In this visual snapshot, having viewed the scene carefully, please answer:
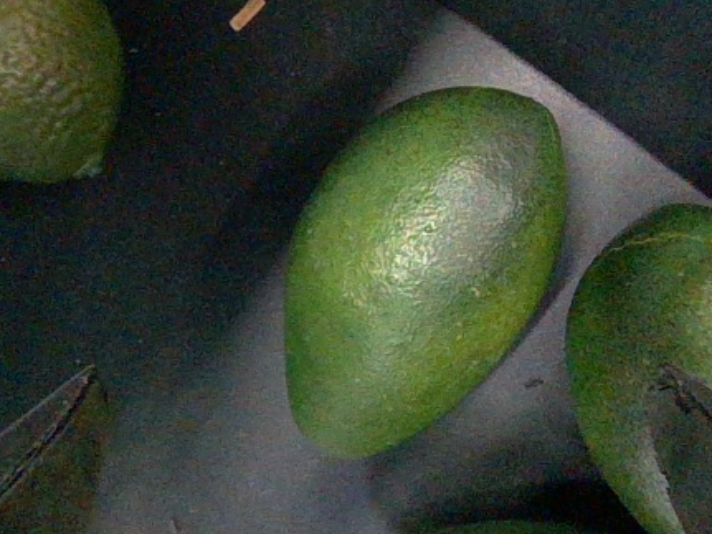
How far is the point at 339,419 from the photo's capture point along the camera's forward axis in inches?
6.14

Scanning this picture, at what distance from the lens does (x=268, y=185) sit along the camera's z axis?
191mm

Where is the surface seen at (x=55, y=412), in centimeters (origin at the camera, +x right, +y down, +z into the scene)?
(-3.9, 1.9, 8.3)

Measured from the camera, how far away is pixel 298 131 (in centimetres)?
18.7

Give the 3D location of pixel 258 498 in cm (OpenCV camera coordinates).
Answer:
(-3.0, 7.1, 20.3)

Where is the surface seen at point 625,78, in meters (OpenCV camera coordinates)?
(0.061, -0.043, 0.151)

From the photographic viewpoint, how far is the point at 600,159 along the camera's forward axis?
172mm

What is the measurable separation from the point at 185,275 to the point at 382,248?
0.084 m

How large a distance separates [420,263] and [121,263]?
11.0 centimetres

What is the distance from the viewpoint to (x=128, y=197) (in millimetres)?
200

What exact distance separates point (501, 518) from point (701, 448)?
11.3 cm

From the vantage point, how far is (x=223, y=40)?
0.189m

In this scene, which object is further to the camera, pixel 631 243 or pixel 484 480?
pixel 484 480

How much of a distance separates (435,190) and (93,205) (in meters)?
0.120

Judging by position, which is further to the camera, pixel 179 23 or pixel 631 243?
pixel 179 23

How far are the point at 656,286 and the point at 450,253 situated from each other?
0.130 ft

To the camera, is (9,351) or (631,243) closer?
(631,243)

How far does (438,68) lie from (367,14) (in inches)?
0.98

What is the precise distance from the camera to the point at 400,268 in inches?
5.39

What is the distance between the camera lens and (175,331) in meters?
0.202

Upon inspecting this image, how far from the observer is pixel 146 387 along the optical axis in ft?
0.680
